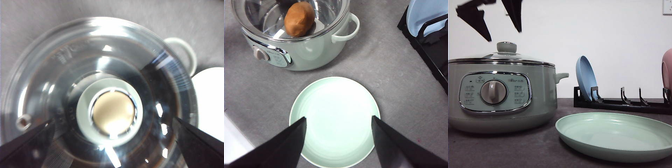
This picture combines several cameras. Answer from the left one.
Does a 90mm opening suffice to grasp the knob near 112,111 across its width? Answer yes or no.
Yes
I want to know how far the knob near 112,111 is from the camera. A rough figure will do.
That's 14cm.
